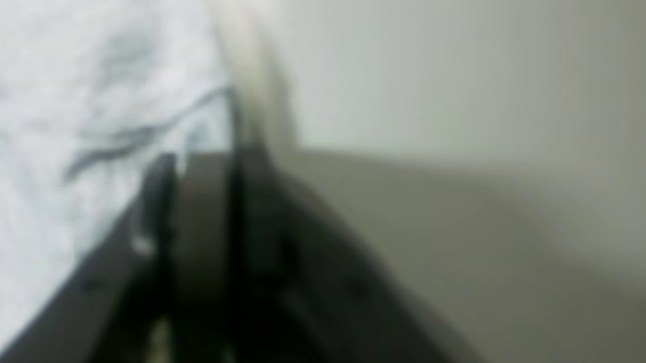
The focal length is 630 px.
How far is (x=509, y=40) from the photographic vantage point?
0.320 feet

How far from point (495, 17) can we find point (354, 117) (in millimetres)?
25

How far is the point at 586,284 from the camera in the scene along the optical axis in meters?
0.099

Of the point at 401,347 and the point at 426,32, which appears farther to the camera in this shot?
the point at 426,32

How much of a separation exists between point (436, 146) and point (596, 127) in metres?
0.022

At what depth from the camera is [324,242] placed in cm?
9.0

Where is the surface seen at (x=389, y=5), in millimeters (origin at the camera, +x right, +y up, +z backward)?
(10, 27, -103)

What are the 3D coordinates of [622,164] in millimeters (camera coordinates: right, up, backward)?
(41, 2, -95)

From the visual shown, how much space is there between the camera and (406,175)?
106 mm

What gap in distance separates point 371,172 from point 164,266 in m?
0.038

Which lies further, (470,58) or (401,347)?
(470,58)

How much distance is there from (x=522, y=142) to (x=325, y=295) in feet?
0.129

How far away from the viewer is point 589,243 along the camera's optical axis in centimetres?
9.8

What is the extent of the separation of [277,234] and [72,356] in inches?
1.36

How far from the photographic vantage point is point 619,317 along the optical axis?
0.098 meters

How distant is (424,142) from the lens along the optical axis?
0.104 meters

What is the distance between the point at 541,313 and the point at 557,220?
0.58 inches

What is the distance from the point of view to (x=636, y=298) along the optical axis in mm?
97

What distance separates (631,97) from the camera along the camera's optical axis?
93mm

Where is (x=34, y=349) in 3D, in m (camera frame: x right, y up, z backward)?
(-0.033, -0.019, -0.067)
